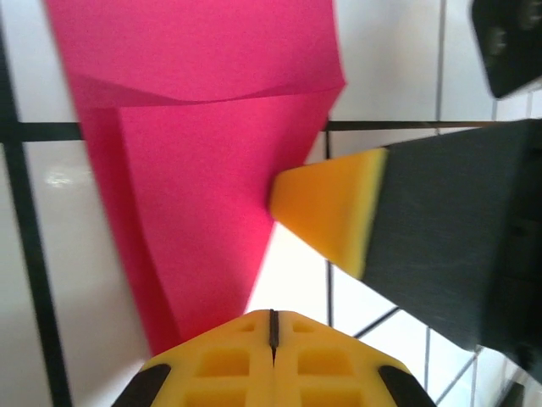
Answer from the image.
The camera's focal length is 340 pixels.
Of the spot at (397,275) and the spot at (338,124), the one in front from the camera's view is the spot at (397,275).
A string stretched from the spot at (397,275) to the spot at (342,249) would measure 1.5 centimetres.
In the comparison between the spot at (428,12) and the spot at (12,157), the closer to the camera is the spot at (12,157).
